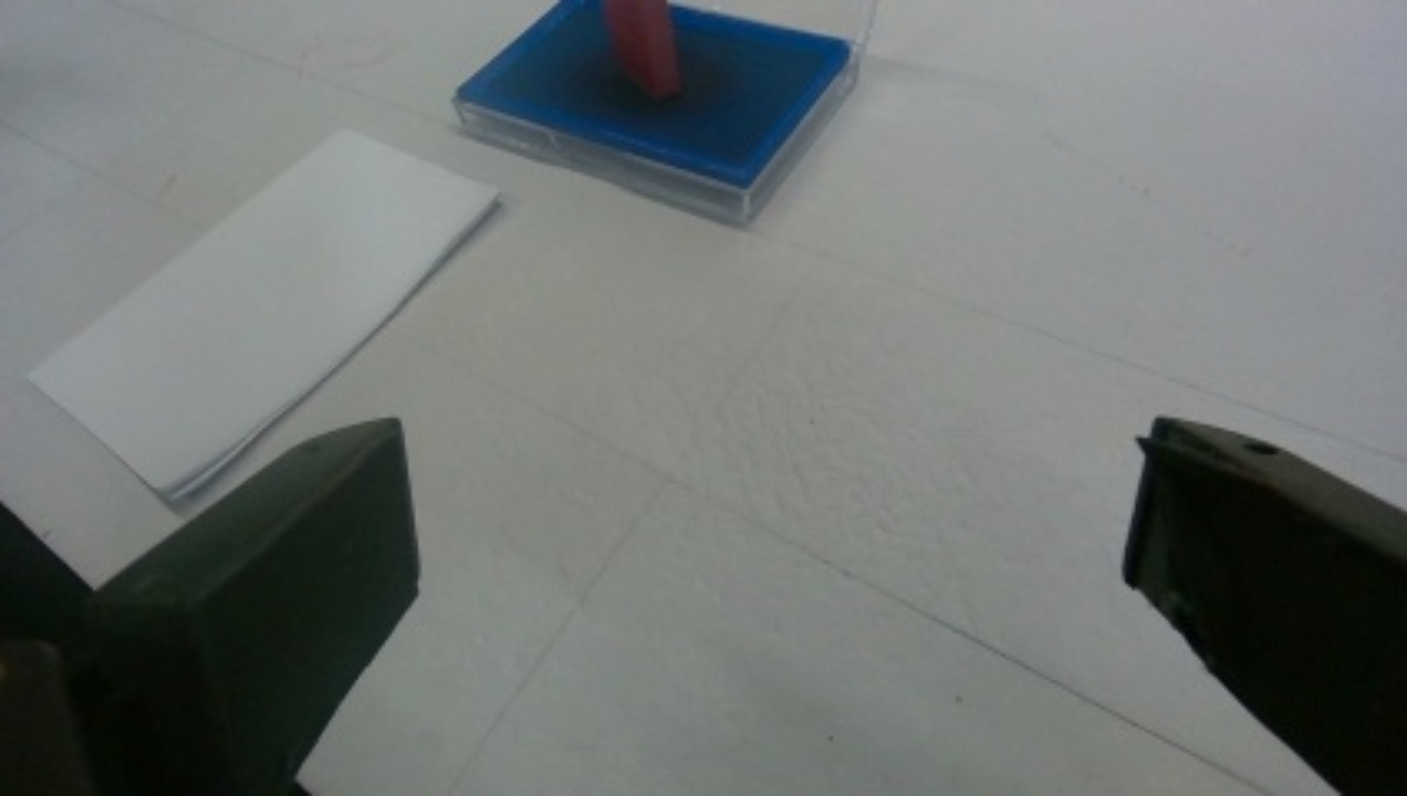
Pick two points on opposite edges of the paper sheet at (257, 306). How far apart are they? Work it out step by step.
Physical span ≈ 14.5 cm
Opposite edges: (104, 439), (423, 164)
Apparent span = √((423 - 104)² + (439 - 164)²) = 421 px
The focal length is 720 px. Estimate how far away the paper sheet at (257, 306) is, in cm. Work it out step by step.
Depth = focal length × physical span / apparent span = 720 × 14.5 / 421 = 24.8 cm
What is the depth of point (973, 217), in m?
0.240
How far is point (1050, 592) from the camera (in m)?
0.172
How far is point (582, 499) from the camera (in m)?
0.198
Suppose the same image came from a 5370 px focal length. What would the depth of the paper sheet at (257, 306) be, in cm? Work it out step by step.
Depth = focal length × physical span / apparent span = 5370 × 14.5 / 421 = 185.0 cm
